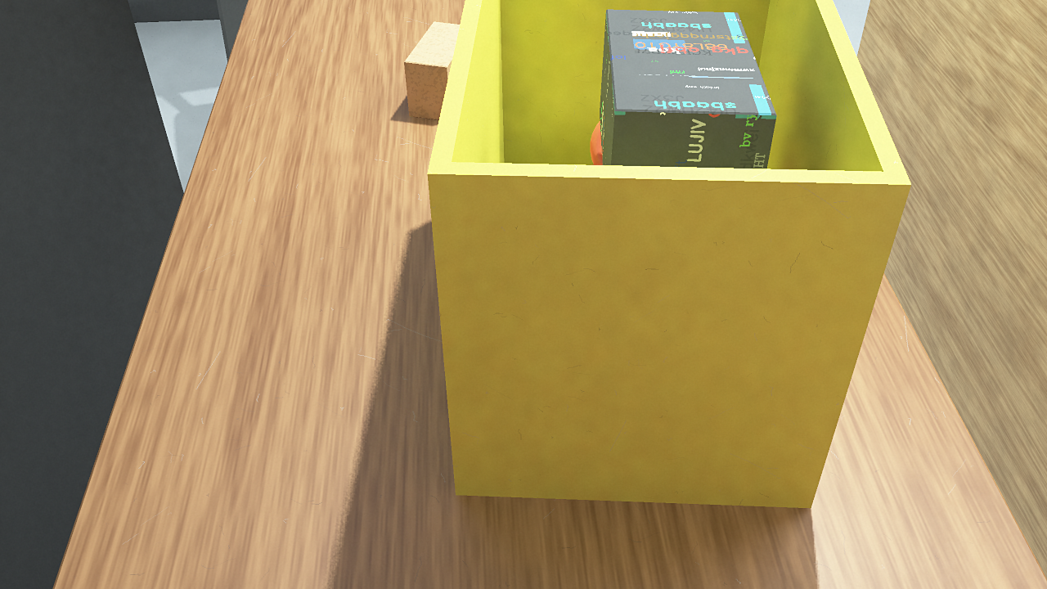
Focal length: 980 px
Prompt: Would you say the box @ (430, 70) is behind the spot at pixel (158, 73), depth-wise, from the camera's view?
Response: No.

Prompt: From the camera's point of view, which is nearer: the spot at pixel (570, 196) or the spot at pixel (913, 20)?
Response: The spot at pixel (570, 196).

Prompt: the depth at the spot at pixel (852, 166)?
Response: Approx. 453 mm.

Prompt: Between the spot at pixel (284, 388) and the spot at pixel (681, 283), which is further from where the shot was taken?
Response: The spot at pixel (284, 388).

Prompt: How far does the box @ (430, 70) sit from the spot at pixel (721, 334)?
Response: Approx. 454 mm.

Prompt: please estimate depth for the spot at pixel (721, 334)
Response: Approx. 462 mm.

Prompt: Could you tell me how far apart the spot at pixel (158, 73) and the spot at pixel (681, 283) really are?
Response: Approx. 2323 mm.

